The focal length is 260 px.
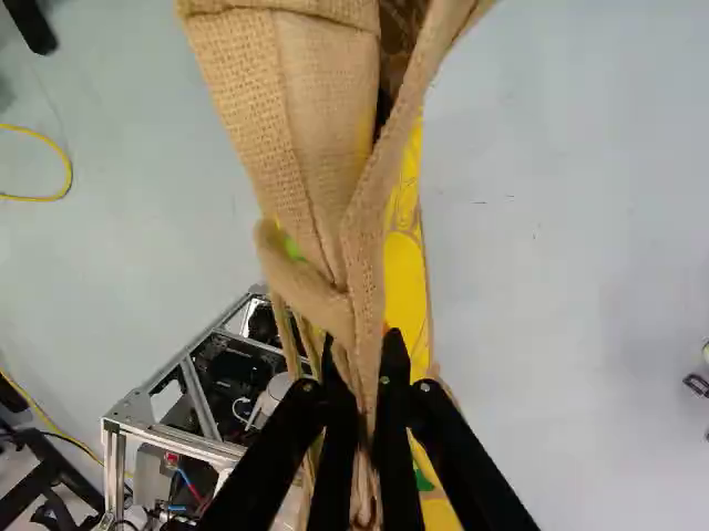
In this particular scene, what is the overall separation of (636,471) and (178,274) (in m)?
2.09

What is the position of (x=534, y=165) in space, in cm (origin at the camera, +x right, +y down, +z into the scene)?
(47.8, -31.2, 74.7)

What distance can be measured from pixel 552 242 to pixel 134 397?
3.452 feet

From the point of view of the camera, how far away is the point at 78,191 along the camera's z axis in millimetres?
805

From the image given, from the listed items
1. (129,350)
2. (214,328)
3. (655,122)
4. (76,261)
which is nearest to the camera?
(214,328)

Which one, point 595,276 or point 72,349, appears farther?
point 72,349

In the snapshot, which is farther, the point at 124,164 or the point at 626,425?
the point at 626,425

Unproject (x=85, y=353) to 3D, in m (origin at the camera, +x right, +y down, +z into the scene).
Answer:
(-1.087, 0.304, 1.008)

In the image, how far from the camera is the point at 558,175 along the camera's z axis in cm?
75.4

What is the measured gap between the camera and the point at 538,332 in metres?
0.92

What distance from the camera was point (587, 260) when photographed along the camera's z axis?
2.737 feet

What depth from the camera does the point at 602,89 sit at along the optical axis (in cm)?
67.9

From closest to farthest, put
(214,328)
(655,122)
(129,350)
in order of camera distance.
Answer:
(214,328) < (655,122) < (129,350)

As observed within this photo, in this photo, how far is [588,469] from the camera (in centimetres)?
115.0

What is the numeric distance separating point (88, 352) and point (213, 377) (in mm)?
918

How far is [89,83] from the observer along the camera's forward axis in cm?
70.6

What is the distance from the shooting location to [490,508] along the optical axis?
80 millimetres

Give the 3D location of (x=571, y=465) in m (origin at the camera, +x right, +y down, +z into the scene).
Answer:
(0.904, 0.833, 1.139)

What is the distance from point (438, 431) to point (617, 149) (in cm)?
100.6

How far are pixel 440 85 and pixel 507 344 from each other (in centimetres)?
84.3

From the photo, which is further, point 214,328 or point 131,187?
point 131,187

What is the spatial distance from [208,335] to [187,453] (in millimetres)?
284

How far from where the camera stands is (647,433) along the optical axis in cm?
107.6
